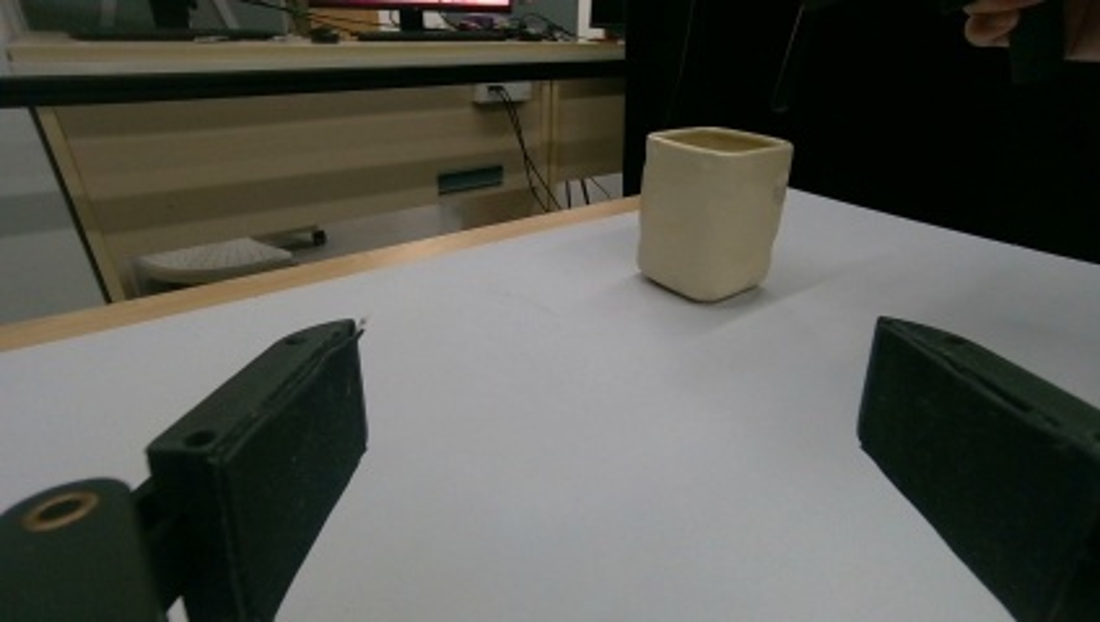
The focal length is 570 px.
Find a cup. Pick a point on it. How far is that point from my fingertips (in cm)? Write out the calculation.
Where the fingertips would meet: at (598, 348), depth ≈ 11.4 cm
Cup: at (717, 174), depth ≈ 35.5 cm
Ahead = object depth - fingertip depth = 35.5 - 11.4 = 24.1 cm
Right of the fingertips ≈ 9.6 cm
Down from the fingertips ≈ -9.4 cm
Distance = √(ahead² + right² + down²) = √(24.1² + 9.6² + (-9.4)²) = 27.6 cm
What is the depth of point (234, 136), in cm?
126.3
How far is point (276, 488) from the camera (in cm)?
6.8
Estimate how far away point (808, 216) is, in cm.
59.5
